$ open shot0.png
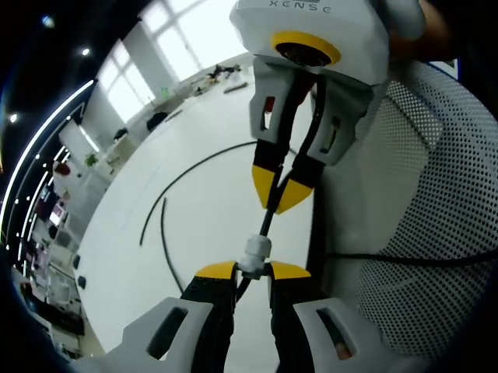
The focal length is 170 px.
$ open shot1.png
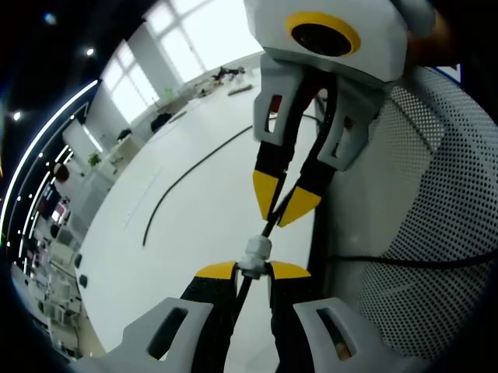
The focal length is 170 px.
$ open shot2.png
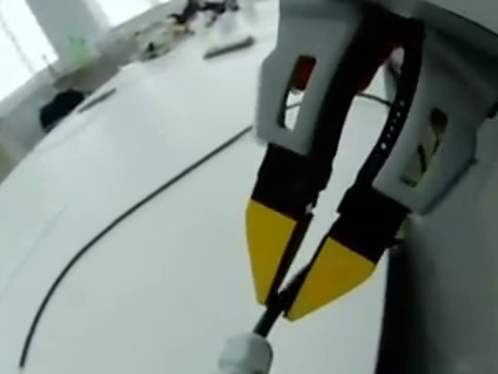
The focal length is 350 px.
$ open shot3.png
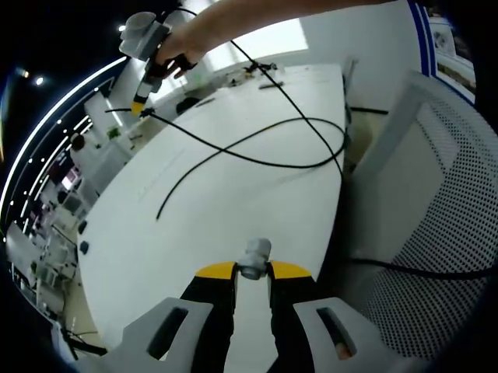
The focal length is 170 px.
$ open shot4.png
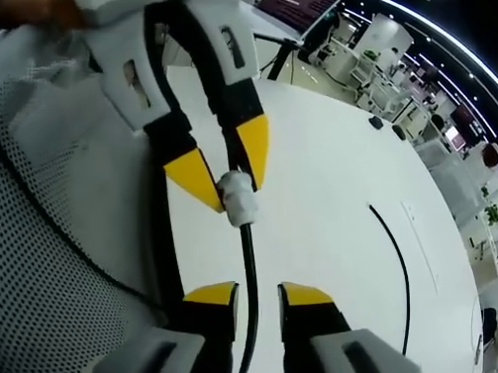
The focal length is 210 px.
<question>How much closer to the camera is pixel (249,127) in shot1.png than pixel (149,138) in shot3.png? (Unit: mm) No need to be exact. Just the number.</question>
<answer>2963</answer>
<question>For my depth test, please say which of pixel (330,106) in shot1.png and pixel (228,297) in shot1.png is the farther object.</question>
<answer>pixel (330,106) in shot1.png</answer>
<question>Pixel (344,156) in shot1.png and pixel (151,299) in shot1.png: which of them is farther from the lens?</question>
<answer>pixel (151,299) in shot1.png</answer>
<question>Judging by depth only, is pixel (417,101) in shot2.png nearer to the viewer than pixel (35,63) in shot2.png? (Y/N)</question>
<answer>Y.</answer>
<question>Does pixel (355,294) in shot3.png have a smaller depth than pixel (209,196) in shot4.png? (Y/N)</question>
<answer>N.</answer>
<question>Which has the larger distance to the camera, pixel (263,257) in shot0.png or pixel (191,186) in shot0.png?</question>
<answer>pixel (191,186) in shot0.png</answer>
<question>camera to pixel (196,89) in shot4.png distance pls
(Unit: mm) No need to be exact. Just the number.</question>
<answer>410</answer>
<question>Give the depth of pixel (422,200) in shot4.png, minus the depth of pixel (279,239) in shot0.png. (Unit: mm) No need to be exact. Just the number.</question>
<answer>316</answer>
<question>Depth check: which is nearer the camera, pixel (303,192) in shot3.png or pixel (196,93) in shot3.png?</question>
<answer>pixel (303,192) in shot3.png</answer>
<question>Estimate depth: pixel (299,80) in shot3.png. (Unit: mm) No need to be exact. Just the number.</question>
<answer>877</answer>
